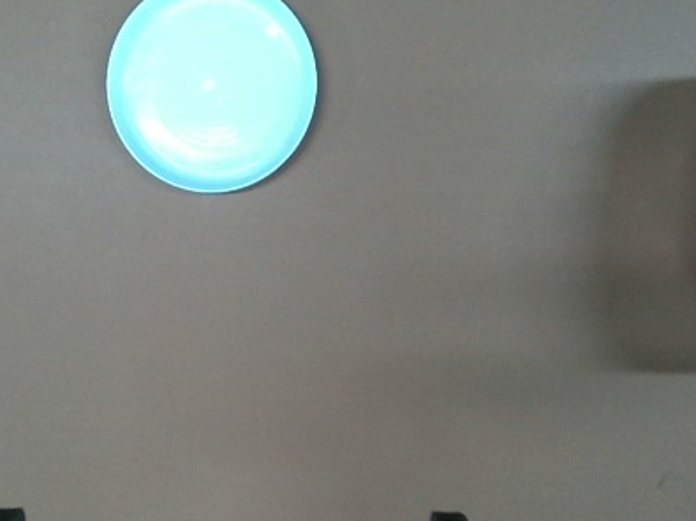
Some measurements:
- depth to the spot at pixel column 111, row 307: 62.8 centimetres
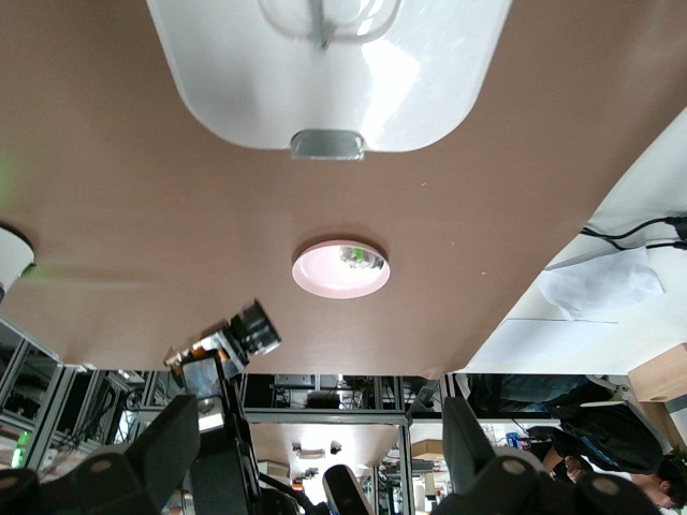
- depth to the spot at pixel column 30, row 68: 45.9 centimetres
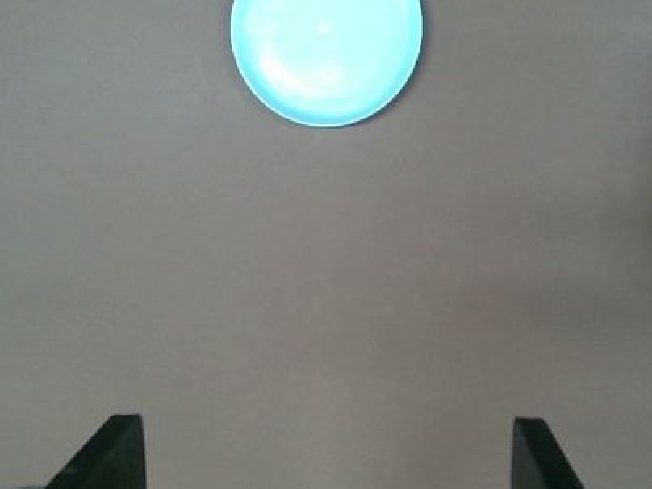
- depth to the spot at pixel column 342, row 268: 65.1 centimetres
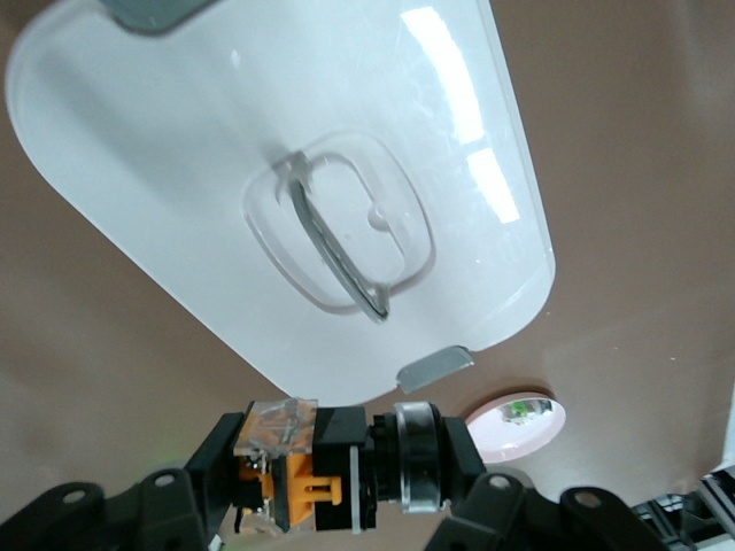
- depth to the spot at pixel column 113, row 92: 20.0 centimetres
